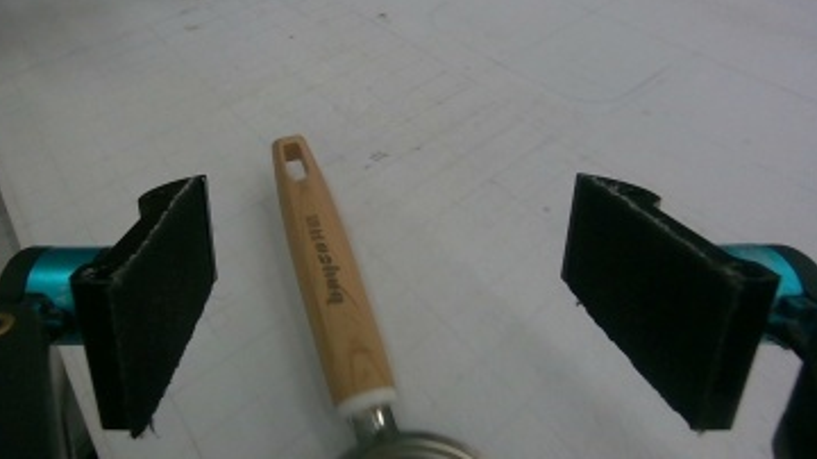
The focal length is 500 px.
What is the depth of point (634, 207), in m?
0.08
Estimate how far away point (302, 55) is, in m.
0.32
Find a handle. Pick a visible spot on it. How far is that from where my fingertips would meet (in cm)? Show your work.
Where the fingertips would meet: at (377, 214), depth ≈ 11.2 cm
Handle: at (352, 357), depth ≈ 16.2 cm
Forward = object depth - fingertip depth = 16.2 - 11.2 = 5.0 cm
Right of the fingertips ≈ -0.4 cm
Down from the fingertips ≈ 5.0 cm
Straight-line distance = √(forward² + right² + down²) = √(5.0² + (-0.4)² + 5.0²) = 7.1 cm
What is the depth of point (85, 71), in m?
0.32
